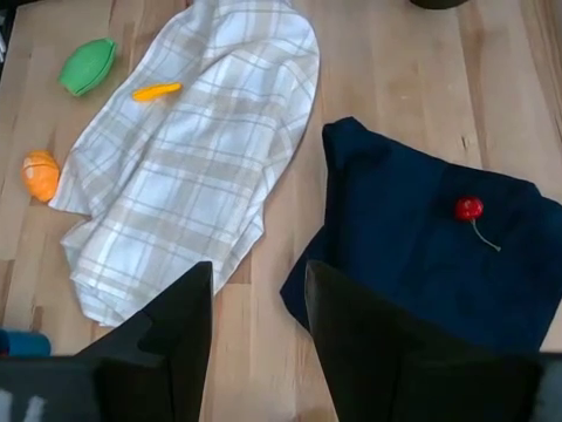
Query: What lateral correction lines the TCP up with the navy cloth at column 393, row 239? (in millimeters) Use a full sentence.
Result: The sideways correction needed to align the end effector with the navy cloth at column 393, row 239 is 137 millimeters right.
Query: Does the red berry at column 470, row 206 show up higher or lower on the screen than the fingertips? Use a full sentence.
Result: The red berry at column 470, row 206 is higher in the image.
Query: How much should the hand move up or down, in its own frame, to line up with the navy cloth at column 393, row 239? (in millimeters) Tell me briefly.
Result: You'd move 88 millimeters down.
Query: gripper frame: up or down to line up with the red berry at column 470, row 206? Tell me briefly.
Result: It's down.
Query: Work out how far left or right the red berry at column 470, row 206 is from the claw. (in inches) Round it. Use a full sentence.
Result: The side-to-side move that centers the gripper on the red berry at column 470, row 206 is 8 inches right.
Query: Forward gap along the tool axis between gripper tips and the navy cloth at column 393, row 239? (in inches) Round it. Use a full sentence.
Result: The navy cloth at column 393, row 239 lies ahead of the gripper tips, along the gripper axis, by 8 inches.
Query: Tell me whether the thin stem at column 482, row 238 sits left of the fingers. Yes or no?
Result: no
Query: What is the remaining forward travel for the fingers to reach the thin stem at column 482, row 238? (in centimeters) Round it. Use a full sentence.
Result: The gripper's remaining advance to be level with the thin stem at column 482, row 238 is 21 centimeters.
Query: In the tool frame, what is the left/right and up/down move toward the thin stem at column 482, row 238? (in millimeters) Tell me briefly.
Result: Move the gripper 214 millimeters right and 85 millimeters down.
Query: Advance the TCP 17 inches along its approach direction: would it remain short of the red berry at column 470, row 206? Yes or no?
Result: no
